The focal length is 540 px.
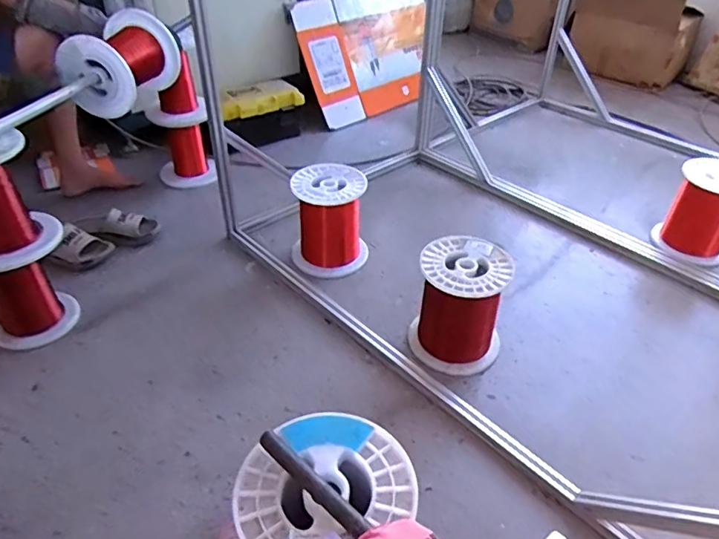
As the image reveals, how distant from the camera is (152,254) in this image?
1.504m

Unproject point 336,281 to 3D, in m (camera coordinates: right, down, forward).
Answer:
(-0.060, 0.033, 1.420)

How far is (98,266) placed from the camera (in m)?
1.428

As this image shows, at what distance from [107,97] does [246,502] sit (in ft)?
3.973

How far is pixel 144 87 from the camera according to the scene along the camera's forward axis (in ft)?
4.672

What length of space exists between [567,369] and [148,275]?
1.080 m

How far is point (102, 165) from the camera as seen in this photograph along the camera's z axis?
1.833 m

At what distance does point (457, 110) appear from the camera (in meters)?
2.007

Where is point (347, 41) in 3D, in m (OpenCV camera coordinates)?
(-0.047, -0.889, 2.085)

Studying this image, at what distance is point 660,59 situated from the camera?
238.5 cm

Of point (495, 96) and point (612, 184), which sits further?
point (495, 96)

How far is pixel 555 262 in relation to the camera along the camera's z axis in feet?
4.948

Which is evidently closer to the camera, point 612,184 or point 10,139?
point 10,139

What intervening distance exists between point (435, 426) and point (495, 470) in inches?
5.50

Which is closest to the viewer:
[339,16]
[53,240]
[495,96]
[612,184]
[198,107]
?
[53,240]

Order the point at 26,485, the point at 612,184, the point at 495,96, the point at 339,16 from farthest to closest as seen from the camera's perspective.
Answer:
the point at 495,96 → the point at 339,16 → the point at 612,184 → the point at 26,485

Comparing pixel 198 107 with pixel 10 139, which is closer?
pixel 10 139

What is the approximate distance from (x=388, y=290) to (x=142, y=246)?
0.699 m

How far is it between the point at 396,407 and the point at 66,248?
3.081 ft

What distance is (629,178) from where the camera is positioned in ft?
6.066

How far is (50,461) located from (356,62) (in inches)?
68.71

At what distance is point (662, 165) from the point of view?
75.44 inches

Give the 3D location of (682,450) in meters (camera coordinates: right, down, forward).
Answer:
(0.633, 0.355, 1.041)
